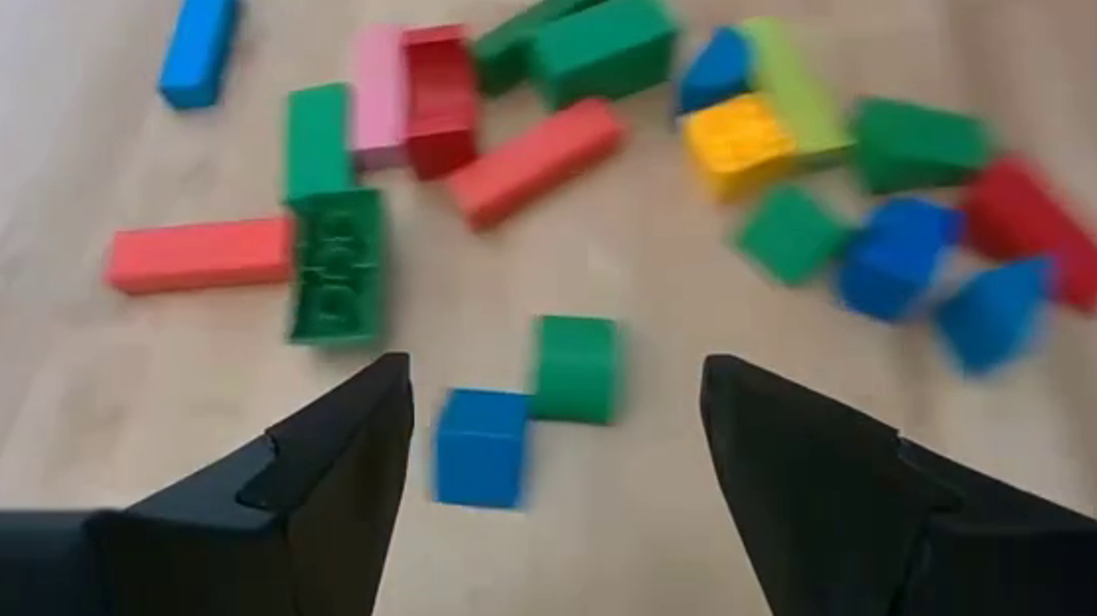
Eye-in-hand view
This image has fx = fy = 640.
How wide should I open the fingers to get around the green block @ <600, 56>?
0.039 metres
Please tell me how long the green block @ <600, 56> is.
0.063 metres
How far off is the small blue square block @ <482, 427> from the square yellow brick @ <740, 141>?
0.148 metres
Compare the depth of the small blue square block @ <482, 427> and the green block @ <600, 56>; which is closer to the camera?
the small blue square block
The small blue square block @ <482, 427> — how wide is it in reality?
0.030 metres
